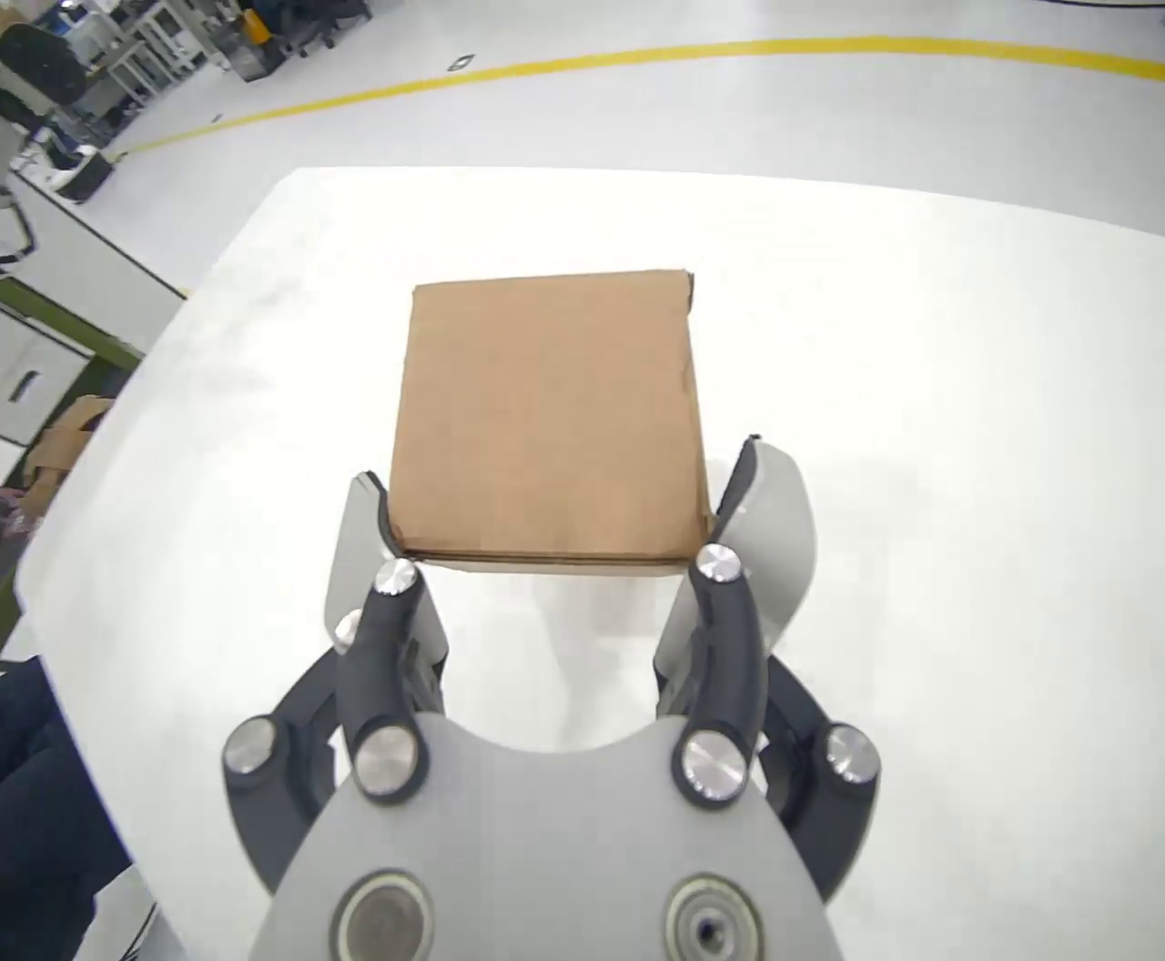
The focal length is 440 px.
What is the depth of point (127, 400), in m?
0.47
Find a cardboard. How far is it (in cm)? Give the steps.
Location: (548, 421)
Opposite edges: (396, 436), (698, 419)
Apparent size = √((698 − 396)² + (436 − 419)²) = 302 px
Physical size ≈ 7.4 cm
Depth = focal length × physical size ÷ apparent size = 440 × 7.4 ÷ 302 = 10.8 cm
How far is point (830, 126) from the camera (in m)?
1.11
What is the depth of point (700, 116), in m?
1.29
